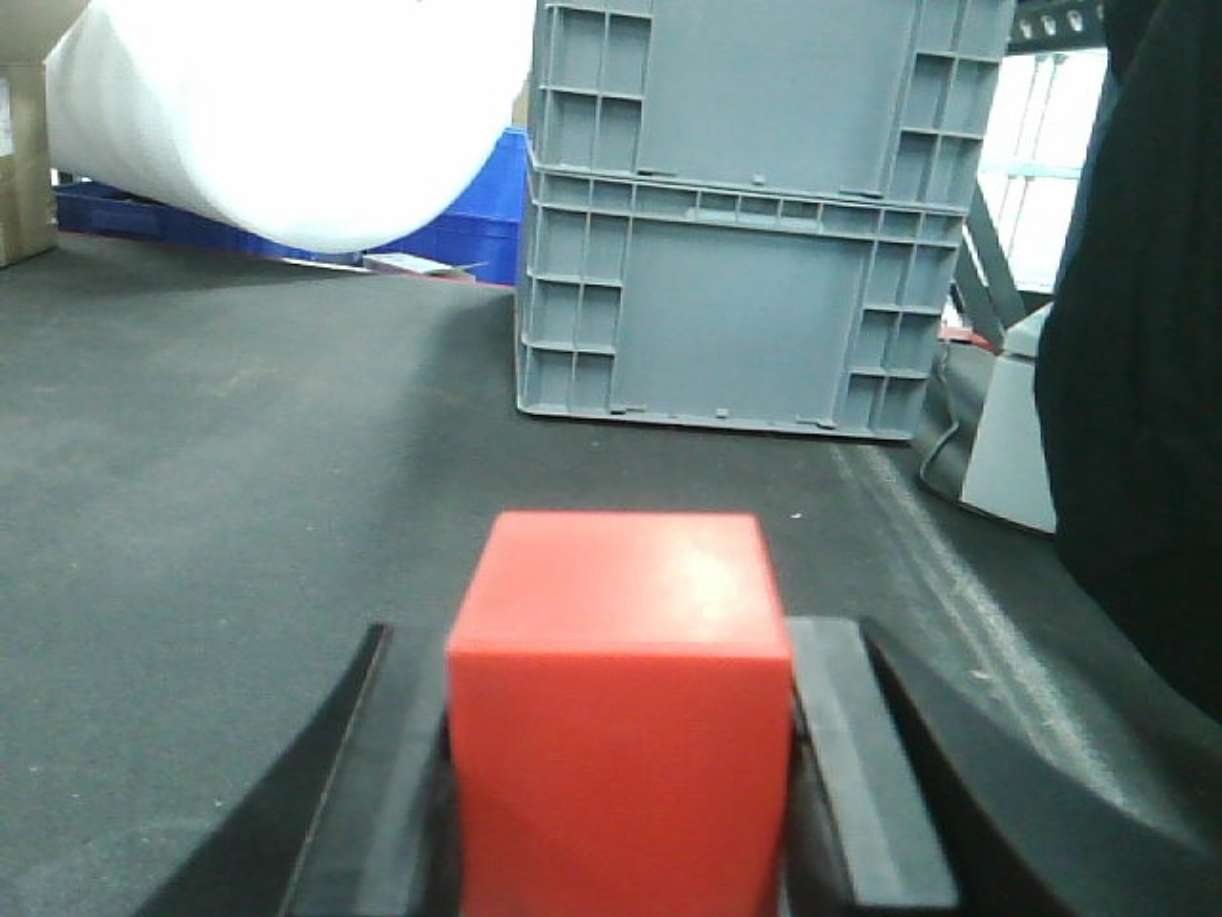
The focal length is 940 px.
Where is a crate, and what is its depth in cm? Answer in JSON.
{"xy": [747, 230], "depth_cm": 85.7}
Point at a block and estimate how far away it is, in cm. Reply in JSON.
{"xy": [619, 671], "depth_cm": 8.6}
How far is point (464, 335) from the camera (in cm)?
114.6
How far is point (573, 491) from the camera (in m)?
0.75
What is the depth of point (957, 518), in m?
0.77
